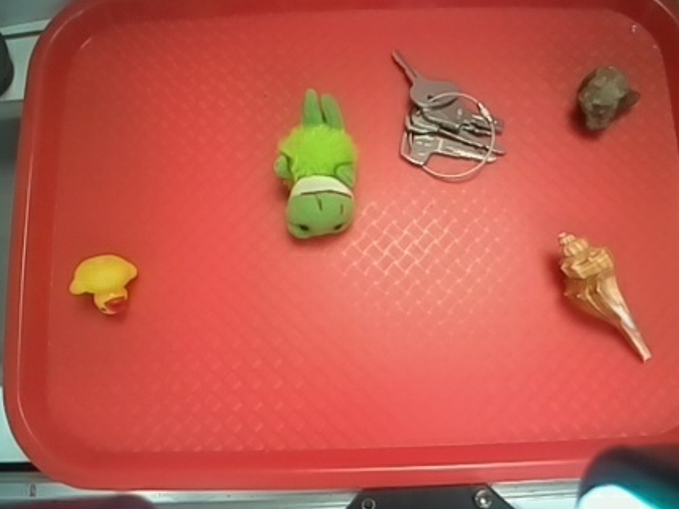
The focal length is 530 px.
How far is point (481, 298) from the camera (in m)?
0.307
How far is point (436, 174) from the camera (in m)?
0.313
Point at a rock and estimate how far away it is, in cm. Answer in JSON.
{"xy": [606, 99], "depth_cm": 30.4}
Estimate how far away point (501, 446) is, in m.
0.294
